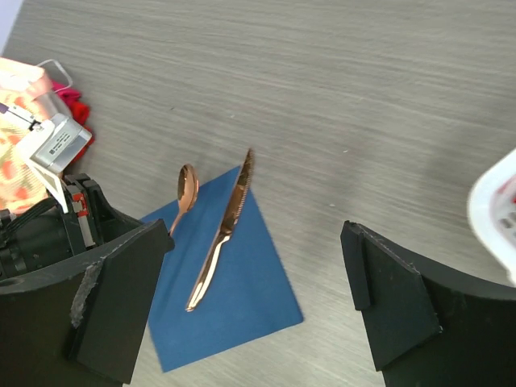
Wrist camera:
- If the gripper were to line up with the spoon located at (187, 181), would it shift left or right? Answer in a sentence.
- The spoon located at (187, 181) is positioned to the gripper's left.
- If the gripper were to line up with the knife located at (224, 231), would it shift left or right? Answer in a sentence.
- The knife located at (224, 231) is positioned to the gripper's left.
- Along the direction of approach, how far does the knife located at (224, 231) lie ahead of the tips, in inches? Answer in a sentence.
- The remaining forward travel before the fingers are even with the knife located at (224, 231) is 5.3 inches.
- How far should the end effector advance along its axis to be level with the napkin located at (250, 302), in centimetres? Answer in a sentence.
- In the pointing direction, the distance still to close between the jaws and the napkin located at (250, 302) is 5.9 centimetres.
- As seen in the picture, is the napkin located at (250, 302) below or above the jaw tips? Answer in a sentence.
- The napkin located at (250, 302) appears below the jaw tips in the picture.
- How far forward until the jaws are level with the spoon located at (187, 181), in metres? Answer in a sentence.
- Projected onto the approach axis, the distance from the fingertips to the spoon located at (187, 181) comes to 0.153 metres.
